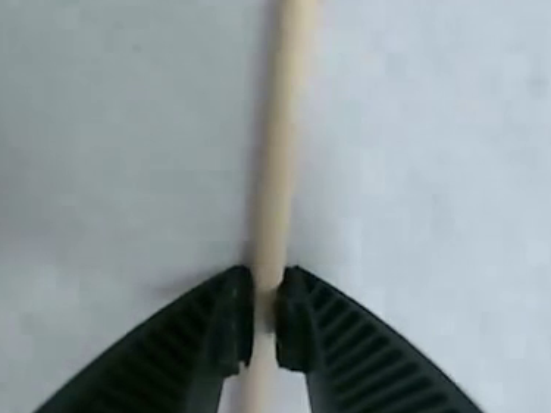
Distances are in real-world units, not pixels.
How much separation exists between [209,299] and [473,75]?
63mm

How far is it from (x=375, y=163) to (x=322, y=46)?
0.025 m

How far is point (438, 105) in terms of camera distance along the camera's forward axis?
0.402 feet

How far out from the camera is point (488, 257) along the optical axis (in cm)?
13.6

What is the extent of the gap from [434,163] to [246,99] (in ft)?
0.125

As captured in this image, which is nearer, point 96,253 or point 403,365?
point 403,365

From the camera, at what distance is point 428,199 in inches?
5.16

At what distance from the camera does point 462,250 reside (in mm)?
135

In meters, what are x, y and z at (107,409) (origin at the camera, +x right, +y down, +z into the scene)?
(-0.023, 0.028, 0.095)

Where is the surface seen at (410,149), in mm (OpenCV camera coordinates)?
(26, -11, 127)

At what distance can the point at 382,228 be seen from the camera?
0.135m

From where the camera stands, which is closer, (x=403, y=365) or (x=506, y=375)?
(x=403, y=365)

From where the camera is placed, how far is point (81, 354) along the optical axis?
153mm

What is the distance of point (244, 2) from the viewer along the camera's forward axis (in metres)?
0.116

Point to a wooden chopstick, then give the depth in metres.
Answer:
[288, 62], 0.120 metres

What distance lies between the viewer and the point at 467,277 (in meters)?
0.138

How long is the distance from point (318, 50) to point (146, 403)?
66mm
